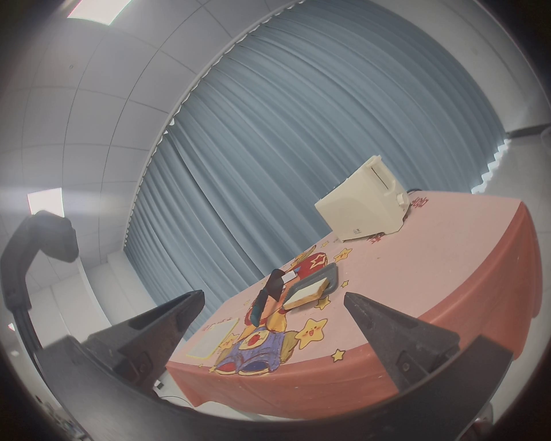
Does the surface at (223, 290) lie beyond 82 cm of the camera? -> yes
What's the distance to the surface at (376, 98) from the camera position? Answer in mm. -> 831 mm
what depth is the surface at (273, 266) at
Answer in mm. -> 1357 mm
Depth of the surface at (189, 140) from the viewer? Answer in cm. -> 141.2 cm
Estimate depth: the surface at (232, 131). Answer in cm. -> 124.3 cm
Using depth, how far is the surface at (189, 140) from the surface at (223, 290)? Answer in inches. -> 70.5 in
